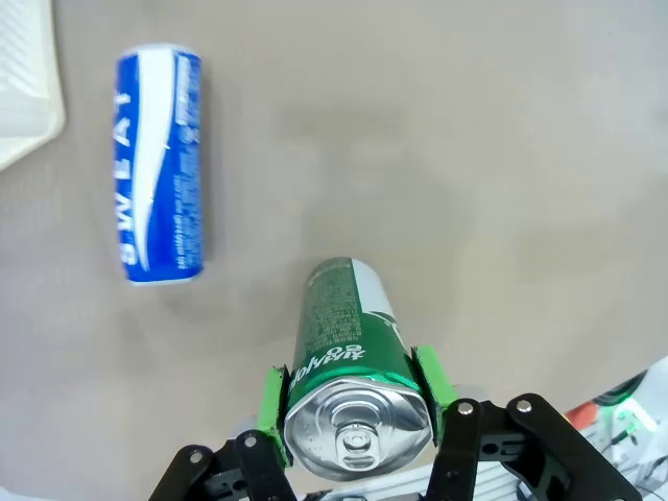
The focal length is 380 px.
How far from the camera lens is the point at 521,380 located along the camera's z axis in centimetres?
29.1

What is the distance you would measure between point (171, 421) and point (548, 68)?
410mm

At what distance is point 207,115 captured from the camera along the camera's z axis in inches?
8.71

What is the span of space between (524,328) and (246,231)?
227 mm

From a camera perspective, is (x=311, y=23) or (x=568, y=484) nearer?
(x=568, y=484)

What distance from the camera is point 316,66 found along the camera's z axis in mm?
218

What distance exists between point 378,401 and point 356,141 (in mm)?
173

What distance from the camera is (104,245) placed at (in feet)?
0.780

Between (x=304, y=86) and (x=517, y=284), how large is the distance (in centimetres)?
20.9

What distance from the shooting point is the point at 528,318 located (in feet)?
0.902

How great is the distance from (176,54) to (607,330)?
40.2 centimetres

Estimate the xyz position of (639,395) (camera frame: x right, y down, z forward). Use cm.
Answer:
(47.3, 21.4, 41.9)

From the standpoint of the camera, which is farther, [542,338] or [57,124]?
[542,338]

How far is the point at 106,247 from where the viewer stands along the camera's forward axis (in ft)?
0.781

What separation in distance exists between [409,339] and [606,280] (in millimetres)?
189

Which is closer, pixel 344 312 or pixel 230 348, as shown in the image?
pixel 344 312

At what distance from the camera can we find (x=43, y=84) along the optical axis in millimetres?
187

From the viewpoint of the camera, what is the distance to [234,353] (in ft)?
0.869

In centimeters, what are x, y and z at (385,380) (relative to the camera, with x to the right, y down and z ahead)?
(1.5, 3.5, 10.3)

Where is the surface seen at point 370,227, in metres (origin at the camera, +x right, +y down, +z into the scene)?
(0.024, -0.020, 0.248)

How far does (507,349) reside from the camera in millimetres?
281

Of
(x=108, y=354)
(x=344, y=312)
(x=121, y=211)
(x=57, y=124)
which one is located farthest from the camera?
(x=108, y=354)

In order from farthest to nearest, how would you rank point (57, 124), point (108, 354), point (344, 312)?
point (108, 354)
point (57, 124)
point (344, 312)
